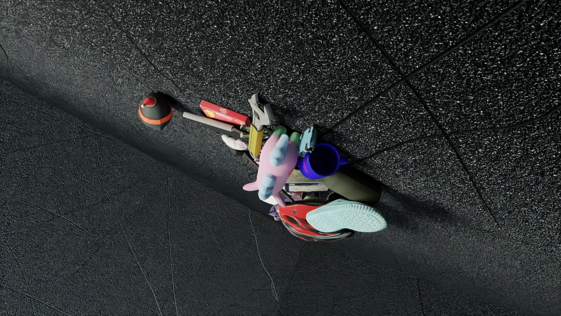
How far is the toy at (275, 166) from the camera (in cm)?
99.3
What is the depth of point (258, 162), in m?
1.32
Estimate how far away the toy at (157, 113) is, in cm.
116.6
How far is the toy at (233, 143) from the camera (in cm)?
125.2
